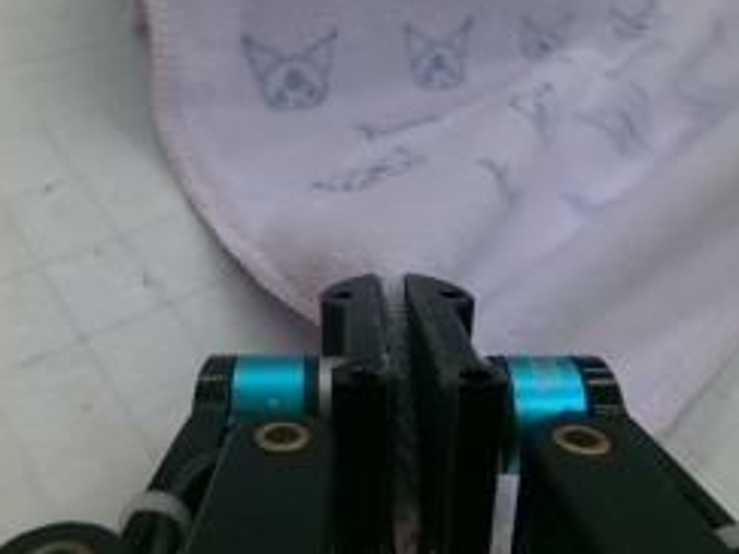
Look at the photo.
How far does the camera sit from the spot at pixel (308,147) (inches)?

7.2

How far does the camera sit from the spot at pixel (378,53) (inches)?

7.9

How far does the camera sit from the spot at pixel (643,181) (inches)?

8.0

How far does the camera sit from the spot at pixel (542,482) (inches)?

2.7

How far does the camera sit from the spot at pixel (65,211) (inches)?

6.2

